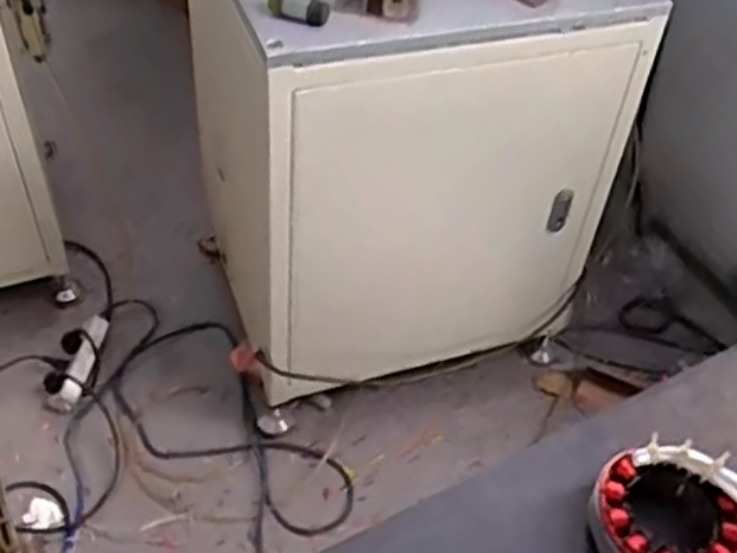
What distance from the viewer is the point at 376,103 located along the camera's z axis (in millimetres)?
1081

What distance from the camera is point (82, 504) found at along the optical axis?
144.6cm

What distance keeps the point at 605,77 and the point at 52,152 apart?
1.367m

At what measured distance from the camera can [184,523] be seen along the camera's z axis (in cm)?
141.5

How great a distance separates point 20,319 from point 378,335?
2.382 feet

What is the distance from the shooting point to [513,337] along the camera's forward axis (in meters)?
1.524

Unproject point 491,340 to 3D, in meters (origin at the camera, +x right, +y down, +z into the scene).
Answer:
(0.211, 0.109, 1.511)

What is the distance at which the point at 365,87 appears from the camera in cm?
105.0

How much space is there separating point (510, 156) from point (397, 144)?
0.177 metres

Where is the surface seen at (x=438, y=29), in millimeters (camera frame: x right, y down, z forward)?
(86, -304, 1058)

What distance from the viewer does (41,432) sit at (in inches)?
59.55

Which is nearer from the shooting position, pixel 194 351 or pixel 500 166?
pixel 500 166

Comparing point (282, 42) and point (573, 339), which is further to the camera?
point (573, 339)

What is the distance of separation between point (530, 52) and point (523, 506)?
69.3cm

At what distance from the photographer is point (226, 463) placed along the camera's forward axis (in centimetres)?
148.7

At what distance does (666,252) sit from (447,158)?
770mm

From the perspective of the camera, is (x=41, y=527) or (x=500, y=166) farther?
(x=41, y=527)

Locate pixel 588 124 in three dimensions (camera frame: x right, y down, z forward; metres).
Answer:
(0.311, -0.215, 1.220)

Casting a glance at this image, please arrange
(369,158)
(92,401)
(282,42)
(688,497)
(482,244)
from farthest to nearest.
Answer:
(92,401), (482,244), (369,158), (282,42), (688,497)

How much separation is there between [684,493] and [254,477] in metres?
1.004

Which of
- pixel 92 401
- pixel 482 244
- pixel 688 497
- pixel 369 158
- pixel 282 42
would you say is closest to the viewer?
pixel 688 497

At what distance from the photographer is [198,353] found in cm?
166.2

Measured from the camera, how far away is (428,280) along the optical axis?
137.2cm
